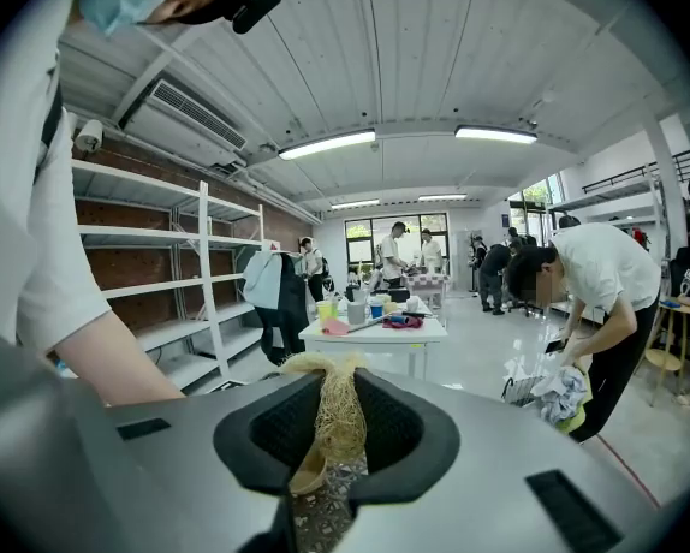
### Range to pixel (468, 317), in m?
That's 2.727m.

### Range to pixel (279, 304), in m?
The camera is 1.135m from pixel (279, 304).

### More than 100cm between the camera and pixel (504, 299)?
Yes.

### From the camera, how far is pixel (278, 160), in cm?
265.1cm from the camera.

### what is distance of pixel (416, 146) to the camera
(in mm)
The camera is 2448mm from pixel (416, 146).

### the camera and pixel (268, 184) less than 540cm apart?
Yes.

